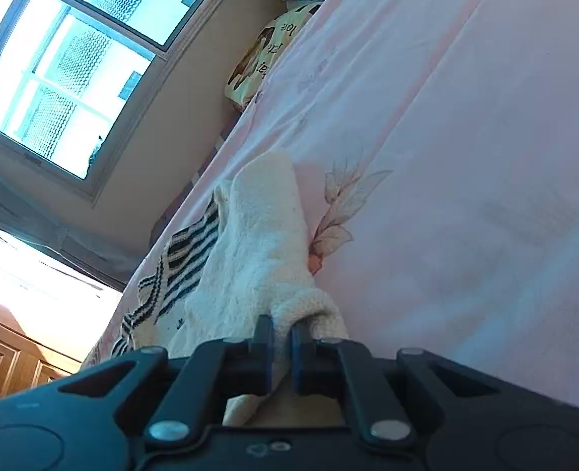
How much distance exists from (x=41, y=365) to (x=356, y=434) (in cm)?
276.0

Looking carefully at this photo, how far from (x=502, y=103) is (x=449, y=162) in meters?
0.038

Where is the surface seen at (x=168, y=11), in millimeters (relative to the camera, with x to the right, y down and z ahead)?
(-935, -1749, 2451)

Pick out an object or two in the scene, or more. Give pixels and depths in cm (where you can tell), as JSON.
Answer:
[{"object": "sweater", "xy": [262, 245]}, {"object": "pink floral bedsheet", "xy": [494, 144], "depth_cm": 13.8}, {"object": "window", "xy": [56, 39]}]

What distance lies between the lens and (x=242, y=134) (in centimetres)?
41.9

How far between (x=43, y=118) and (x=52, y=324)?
1589 mm

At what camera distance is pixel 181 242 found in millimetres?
389

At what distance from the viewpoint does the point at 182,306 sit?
333 mm

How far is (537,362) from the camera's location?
92 millimetres

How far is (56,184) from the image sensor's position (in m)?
1.808

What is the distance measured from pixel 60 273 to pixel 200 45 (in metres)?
2.232

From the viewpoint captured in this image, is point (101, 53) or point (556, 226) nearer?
point (556, 226)

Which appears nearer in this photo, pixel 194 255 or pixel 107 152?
pixel 194 255

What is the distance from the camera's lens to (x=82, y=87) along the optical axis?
173.2cm

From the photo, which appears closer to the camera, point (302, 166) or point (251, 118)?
point (302, 166)

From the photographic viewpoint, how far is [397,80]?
0.219m

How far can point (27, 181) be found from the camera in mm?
1732

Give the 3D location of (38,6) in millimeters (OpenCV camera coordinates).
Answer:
(-1344, -1231, 1398)
